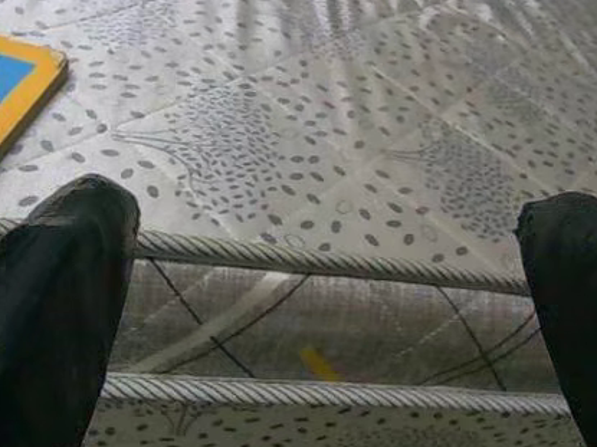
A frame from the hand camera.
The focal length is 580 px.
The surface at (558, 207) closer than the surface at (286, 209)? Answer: Yes
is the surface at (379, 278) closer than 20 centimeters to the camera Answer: No
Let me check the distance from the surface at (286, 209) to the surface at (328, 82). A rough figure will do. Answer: 13 centimeters
